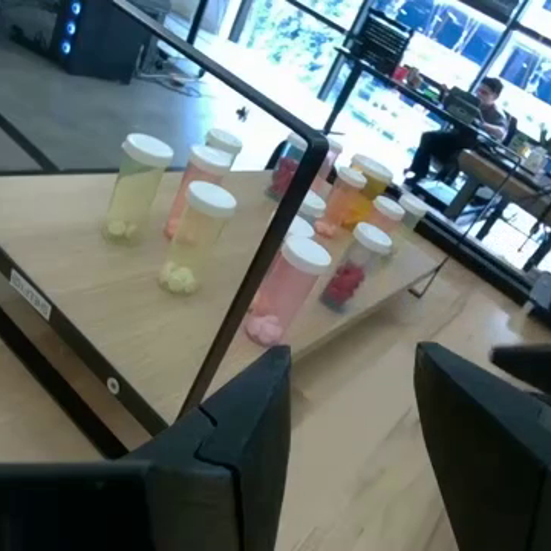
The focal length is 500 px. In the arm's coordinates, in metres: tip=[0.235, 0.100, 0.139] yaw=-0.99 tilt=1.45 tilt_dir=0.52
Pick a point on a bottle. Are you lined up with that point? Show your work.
Bottle: at (147, 158)
Going straight down, the gripper lands: below the image
Gap right in the image ≈ -0.091 m
Gap up in the image ≈ 0.193 m
Image right, in the arm's axes = (cos(yaw), sin(yaw)) = (cos(-0.99), sin(-0.99)) = (0.549, -0.836)
Image up, in the arm's axes = (-sin(yaw), cos(yaw)) = (0.836, 0.549)
Move = gap right · image right + gap up · image up = -0.091 · (0.549, -0.836) + 0.193 · (0.836, 0.549) = (0.111, 0.182) m
New position = tip + move = (0.235, 0.100) + (0.111, 0.182) = (0.346, 0.282) m
Distance to move = √(0.111² + 0.182²) = 0.213 m
Lined up (within 0.02 m)? 0.213 ≥ 0.02, so no
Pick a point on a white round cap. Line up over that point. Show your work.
White round cap: at (372, 238)
Going straight down, the gripper lands: below the image
Gap right in the image ≈ 0.059 m
Gap up in the image ≈ 0.230 m
Image right, in the arm's axes = (cos(yaw), sin(yaw)) = (cos(-0.99), sin(-0.99)) = (0.549, -0.836)
Image up, in the arm's axes = (-sin(yaw), cos(yaw)) = (0.836, 0.549)
Move = gap right · image right + gap up · image up = 0.059 · (0.549, -0.836) + 0.230 · (0.836, 0.549) = (0.225, 0.077) m
New position = tip + move = (0.235, 0.100) + (0.225, 0.077) = (0.460, 0.177) m
Distance to move = √(0.225² + 0.077²) = 0.238 m
Lined up before the move (within 0.02 m)? 0.238 ≥ 0.02, so no
